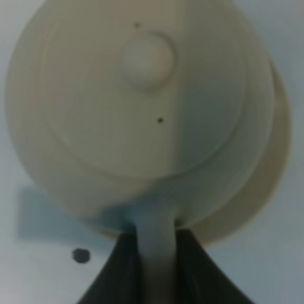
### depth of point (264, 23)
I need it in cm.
Around 19.9 cm.

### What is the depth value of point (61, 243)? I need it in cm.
Looks like 17.8 cm.

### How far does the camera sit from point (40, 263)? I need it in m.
I'd estimate 0.176 m.

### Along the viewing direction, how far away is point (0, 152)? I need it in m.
It's 0.177 m away.

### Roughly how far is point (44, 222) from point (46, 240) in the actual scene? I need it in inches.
My estimate is 0.3 in.

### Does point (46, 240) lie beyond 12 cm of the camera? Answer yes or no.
yes

